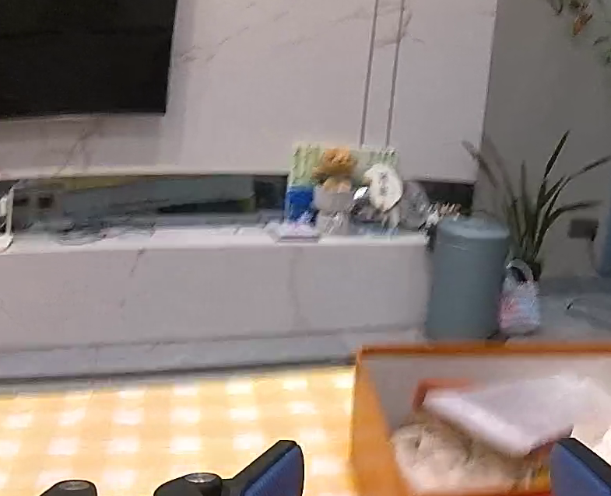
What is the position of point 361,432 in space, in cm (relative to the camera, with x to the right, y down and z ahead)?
(4.2, 14.6, 44.1)

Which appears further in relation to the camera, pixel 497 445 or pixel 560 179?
pixel 560 179

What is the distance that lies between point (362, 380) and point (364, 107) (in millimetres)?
1698

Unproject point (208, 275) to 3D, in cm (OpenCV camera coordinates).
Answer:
(-30.1, 8.0, 177.4)

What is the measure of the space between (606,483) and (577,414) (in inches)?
13.08

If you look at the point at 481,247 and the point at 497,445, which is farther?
the point at 481,247

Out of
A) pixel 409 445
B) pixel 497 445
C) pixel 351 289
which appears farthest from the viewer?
pixel 351 289

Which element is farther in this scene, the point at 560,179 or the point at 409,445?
the point at 560,179

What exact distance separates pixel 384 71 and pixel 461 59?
0.312 meters

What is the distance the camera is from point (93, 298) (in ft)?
5.573

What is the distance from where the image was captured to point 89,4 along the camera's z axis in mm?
1620

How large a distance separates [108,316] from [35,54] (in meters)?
0.857

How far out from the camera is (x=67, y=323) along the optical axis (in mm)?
1692

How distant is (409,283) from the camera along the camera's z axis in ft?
6.382

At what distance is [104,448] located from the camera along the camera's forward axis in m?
0.512

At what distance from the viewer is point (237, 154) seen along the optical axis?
1.969 meters

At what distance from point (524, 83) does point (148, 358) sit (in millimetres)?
1725

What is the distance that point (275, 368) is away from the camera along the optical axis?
166.3 centimetres

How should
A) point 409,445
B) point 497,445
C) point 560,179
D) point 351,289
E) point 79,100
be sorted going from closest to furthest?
1. point 497,445
2. point 409,445
3. point 79,100
4. point 351,289
5. point 560,179

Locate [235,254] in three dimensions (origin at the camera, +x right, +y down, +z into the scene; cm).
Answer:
(-21.6, 1.8, 178.0)

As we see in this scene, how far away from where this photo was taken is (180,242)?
1770mm

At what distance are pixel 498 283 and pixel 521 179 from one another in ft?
2.206

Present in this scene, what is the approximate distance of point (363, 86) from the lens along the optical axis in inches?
79.06
